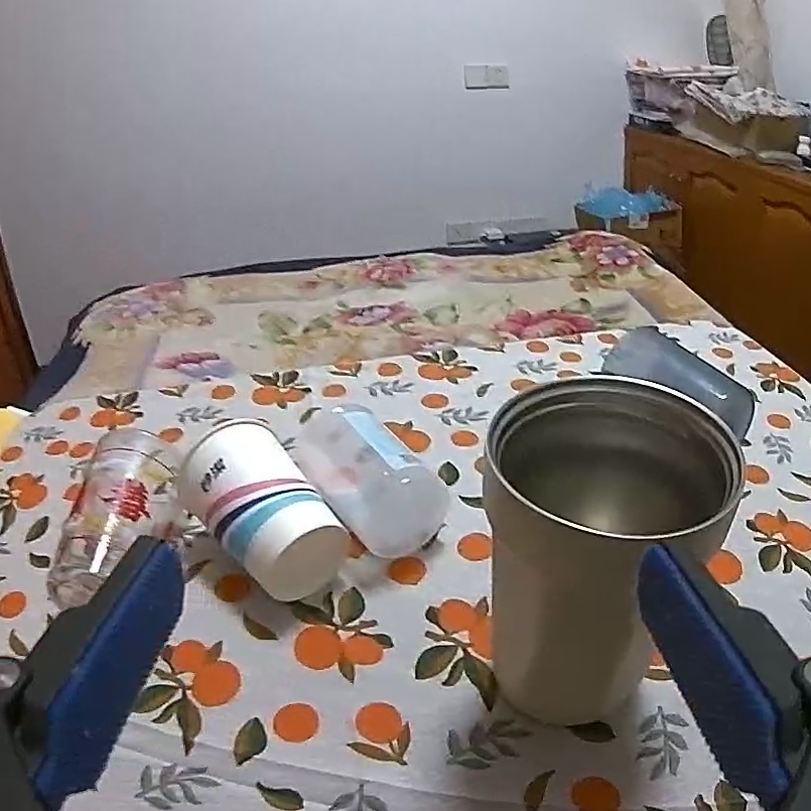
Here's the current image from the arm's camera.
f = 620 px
the paper cup at (242, 485) end-to-end length: 10.2 cm
the plastic bottle at (370, 480) depth: 32.1 cm
estimated 3D distance, the flowered bedspread at (381, 307) to the paper cup at (242, 485): 101.6 cm
the flowered bedspread at (381, 307) camera range: 130.0 cm
